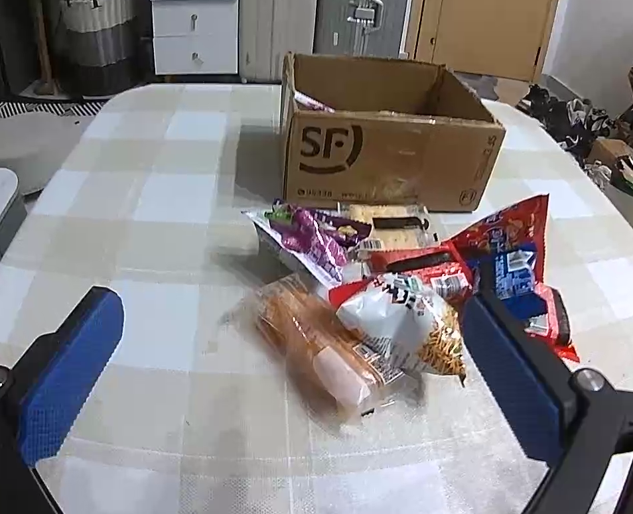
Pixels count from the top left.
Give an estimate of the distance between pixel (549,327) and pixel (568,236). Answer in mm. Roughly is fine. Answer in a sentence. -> It comes to 177 mm.
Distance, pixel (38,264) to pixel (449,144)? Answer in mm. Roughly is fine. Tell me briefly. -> Around 378 mm.
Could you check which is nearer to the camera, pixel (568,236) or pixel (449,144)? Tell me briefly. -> pixel (449,144)
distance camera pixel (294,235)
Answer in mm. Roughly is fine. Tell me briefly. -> 294 mm or so.
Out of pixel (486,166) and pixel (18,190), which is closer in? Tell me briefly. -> Pixel (486,166), it seems.
